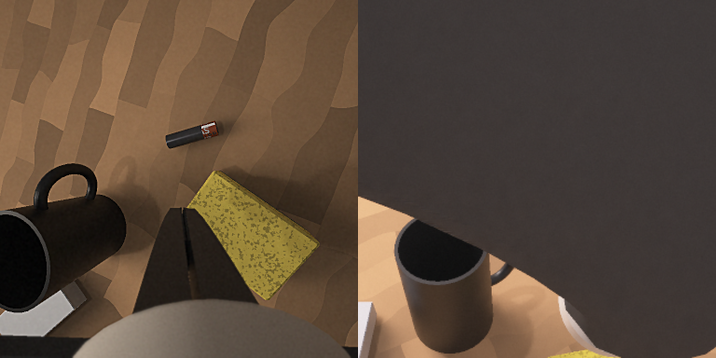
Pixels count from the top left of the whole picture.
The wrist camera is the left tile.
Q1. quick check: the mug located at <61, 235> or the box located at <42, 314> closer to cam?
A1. the mug

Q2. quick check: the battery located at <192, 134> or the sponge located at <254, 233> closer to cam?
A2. the sponge

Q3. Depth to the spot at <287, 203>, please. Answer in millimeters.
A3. about 228 millimeters

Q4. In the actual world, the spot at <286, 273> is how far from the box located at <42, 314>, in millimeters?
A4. about 271 millimeters

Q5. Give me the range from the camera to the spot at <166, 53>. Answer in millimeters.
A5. about 249 millimeters

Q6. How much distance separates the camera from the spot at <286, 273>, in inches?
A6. about 7.6 inches

